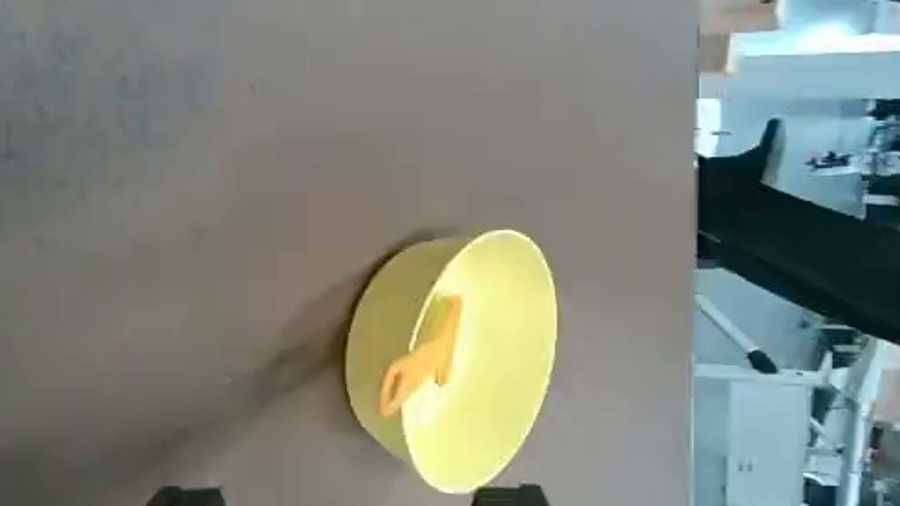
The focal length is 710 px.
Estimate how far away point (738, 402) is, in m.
2.475
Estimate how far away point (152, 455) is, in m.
0.244
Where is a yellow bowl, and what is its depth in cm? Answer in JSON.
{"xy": [457, 432], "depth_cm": 35.1}
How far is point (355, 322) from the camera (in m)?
0.304
